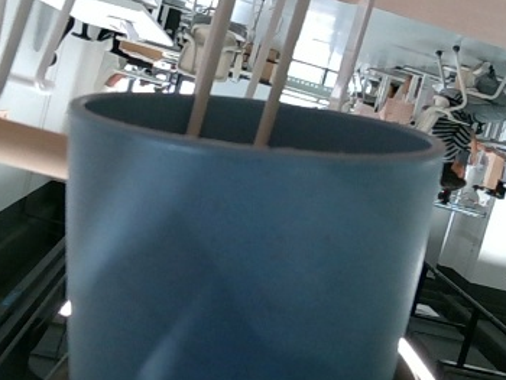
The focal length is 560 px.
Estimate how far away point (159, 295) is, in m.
0.10
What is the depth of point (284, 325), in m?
0.10
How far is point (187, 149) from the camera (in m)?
0.09
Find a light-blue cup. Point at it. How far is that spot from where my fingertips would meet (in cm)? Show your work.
Where the fingertips would meet: pixel (239, 350), depth ≈ 16.4 cm
Light-blue cup: pixel (243, 276), depth ≈ 9.4 cm
Forward = object depth - fingertip depth = 9.4 - 16.4 = -7.0 cm
Right of the fingertips ≈ 0.5 cm
Down from the fingertips ≈ -3.9 cm
Total distance = sqrt(forward^2 + right^2 + down^2) = sqrt((-7.0)^2 + 0.5^2 + (-3.9)^2) = 8.0 cm
